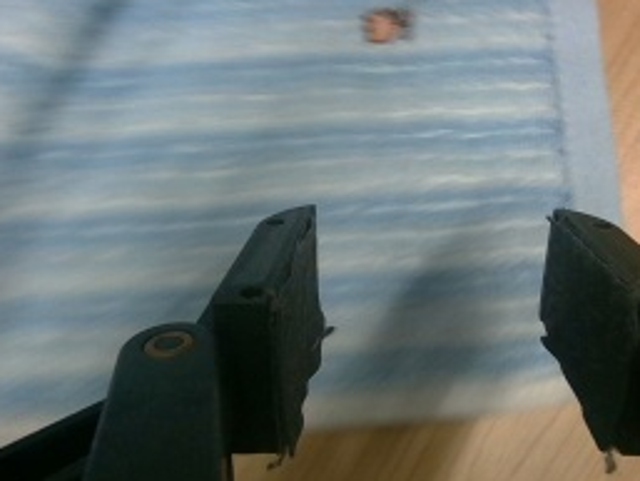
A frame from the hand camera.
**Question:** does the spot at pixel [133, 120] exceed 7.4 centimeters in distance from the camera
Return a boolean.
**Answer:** True

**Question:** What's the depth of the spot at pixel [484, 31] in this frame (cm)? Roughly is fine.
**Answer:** 14 centimeters.

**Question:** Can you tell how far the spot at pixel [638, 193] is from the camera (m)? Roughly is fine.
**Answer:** 0.13 meters.

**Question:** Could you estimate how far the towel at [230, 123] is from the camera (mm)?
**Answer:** 139 millimeters.

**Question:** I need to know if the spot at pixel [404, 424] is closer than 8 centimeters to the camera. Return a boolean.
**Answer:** False

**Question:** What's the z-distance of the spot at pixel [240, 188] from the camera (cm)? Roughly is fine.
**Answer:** 14 centimeters.

